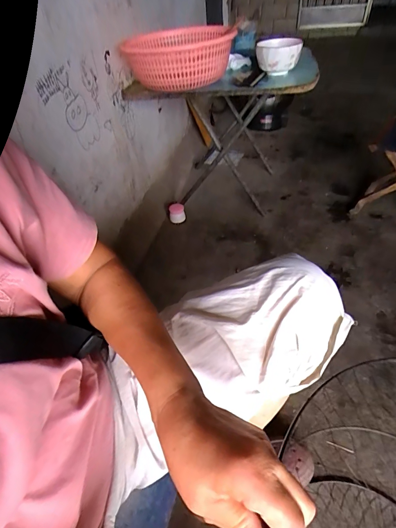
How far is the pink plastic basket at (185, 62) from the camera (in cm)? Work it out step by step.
Edges: (119, 48), (237, 32)
True span: about 35.3 cm
Span in pixels = sqrt((237 - 119)^2 + (48 - 32)^2) = 119 px
Focal length: about 310 px
Depth = focal length * true span / span in pixels = 310 * 35.3 / 119 = 92.0 cm
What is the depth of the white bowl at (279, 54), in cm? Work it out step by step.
Edges: (255, 50), (301, 50)
True span: about 13.6 cm
Span in pixels = 301 - 255 = 46 px
Depth = focal length * true span / span in pixels = 310 * 13.6 / 46 = 91.7 cm
